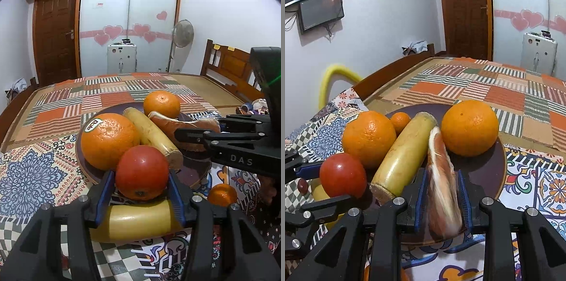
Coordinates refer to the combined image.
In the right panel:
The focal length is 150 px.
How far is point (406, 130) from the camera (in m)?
0.156
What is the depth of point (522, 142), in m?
0.426
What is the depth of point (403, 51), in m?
1.656
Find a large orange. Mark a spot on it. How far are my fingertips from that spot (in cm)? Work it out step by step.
Where the fingertips would meet: at (442, 178), depth ≈ 12.9 cm
Large orange: at (469, 127), depth ≈ 13.8 cm
Ahead = object depth - fingertip depth = 13.8 - 12.9 = 0.9 cm
Right of the fingertips ≈ 2.6 cm
Down from the fingertips ≈ -4.5 cm
Total distance = √(ahead² + right² + down²) = √(0.9² + 2.6² + (-4.5)²) = 5.3 cm
